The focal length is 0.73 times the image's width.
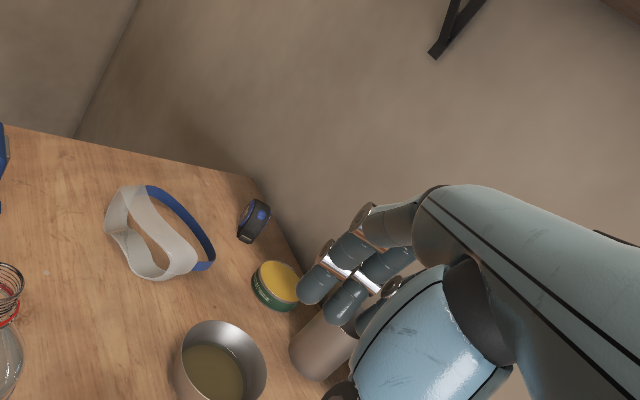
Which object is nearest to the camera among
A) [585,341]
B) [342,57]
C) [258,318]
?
[585,341]

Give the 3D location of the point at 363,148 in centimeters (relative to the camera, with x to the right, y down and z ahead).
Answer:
(7.8, -9.2, 84.7)

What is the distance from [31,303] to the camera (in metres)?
0.536

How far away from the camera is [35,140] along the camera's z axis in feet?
2.379

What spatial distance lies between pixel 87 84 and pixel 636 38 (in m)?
1.770

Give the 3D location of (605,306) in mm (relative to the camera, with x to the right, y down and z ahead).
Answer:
(40, 15, 67)

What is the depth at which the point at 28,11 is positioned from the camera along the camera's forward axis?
1522mm

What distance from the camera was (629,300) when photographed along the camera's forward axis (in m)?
0.065

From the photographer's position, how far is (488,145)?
2.246 ft

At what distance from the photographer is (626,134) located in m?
0.566

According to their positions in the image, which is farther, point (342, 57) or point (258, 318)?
point (342, 57)

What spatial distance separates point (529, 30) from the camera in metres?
0.666

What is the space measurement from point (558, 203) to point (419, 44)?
353 mm

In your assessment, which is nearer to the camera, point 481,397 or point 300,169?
point 481,397

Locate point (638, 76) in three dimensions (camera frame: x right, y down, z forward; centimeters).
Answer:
(38.2, -14.8, 56.6)

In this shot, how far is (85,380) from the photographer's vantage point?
1.678 feet

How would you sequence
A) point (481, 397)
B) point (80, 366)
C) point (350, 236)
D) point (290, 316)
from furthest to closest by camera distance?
point (290, 316)
point (80, 366)
point (350, 236)
point (481, 397)

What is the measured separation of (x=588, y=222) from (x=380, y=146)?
1.150ft

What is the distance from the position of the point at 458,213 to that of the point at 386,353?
4.2 cm

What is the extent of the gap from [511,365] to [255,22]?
1.145 m

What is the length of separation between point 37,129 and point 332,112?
1.450 metres

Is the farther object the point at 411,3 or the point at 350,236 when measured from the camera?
the point at 411,3

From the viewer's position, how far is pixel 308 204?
924 mm
